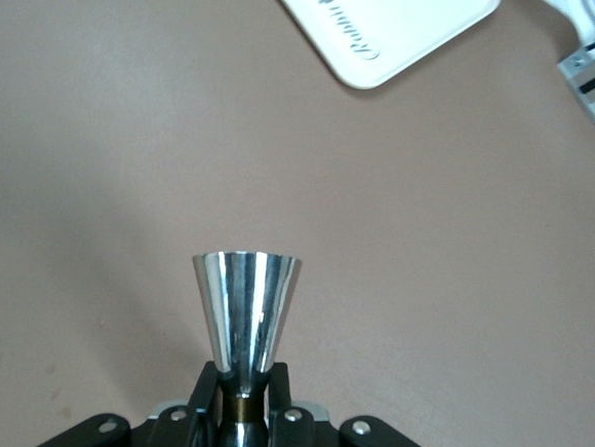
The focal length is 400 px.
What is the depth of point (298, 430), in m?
0.111
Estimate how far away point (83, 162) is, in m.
0.383
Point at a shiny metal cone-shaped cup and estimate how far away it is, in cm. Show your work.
Location: (247, 287)
Edge pixels: (247, 252), (247, 396)
Apparent span = 396 - 252 = 144 px
Actual span ≈ 4.9 cm
Depth = focal length * actual span / apparent span = 400 * 4.9 / 144 = 13.6 cm
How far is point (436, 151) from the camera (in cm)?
41.8
